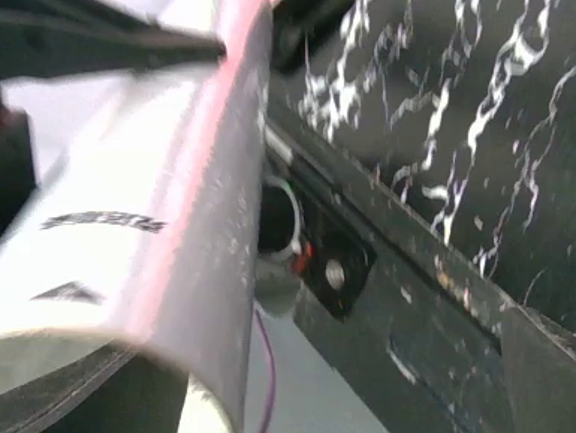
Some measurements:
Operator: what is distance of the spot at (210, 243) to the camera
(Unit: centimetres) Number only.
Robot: 15.8
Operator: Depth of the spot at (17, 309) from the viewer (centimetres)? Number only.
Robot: 12.1
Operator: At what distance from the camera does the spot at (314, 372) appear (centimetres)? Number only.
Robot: 54.6
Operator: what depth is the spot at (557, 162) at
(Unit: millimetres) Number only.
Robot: 353
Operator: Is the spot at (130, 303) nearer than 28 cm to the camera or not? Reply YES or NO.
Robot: YES
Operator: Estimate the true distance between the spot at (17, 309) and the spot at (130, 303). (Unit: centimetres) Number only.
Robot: 1.9
